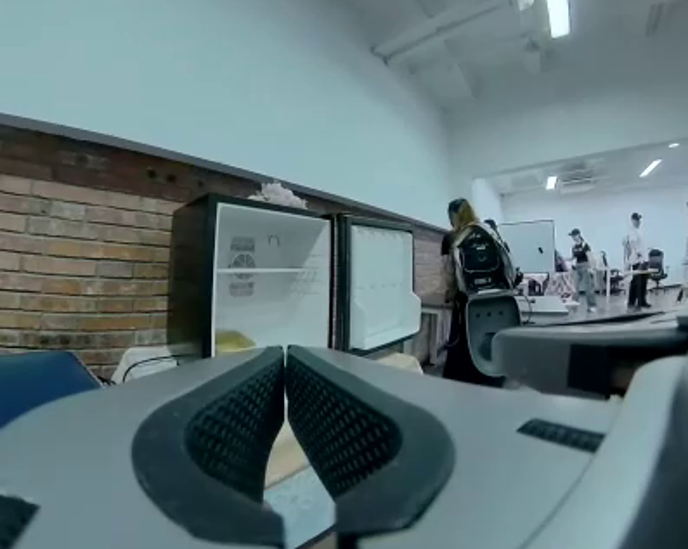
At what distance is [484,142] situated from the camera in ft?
9.80

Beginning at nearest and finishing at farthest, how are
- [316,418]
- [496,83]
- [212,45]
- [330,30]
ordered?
[316,418] → [212,45] → [330,30] → [496,83]

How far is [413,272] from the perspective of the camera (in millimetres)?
1093

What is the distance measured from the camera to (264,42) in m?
0.92

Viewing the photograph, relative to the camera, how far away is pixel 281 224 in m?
0.78

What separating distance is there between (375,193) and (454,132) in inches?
91.96

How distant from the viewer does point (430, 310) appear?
8.064 ft

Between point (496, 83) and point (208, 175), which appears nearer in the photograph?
point (208, 175)

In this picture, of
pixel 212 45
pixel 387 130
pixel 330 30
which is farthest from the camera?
pixel 387 130

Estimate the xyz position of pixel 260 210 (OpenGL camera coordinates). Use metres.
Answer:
(-0.212, 0.163, -0.637)

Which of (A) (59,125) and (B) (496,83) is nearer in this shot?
(A) (59,125)

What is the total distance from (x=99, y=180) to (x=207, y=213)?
0.52 m

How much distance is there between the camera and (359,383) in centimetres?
8.7

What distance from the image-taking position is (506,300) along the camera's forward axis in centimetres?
160.3

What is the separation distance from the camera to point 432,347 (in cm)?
301.6

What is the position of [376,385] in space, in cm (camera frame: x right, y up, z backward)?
(1.1, -3.6, -8.6)

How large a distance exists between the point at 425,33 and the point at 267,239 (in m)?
2.15

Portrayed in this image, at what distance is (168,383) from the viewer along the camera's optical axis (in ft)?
0.24

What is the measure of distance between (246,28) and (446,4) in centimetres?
208.0

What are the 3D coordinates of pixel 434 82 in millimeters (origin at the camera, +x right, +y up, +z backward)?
(1211, 2224, -2646)

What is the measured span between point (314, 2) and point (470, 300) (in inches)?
87.92

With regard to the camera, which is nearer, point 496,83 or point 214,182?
point 214,182

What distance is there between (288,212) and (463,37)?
2924 millimetres
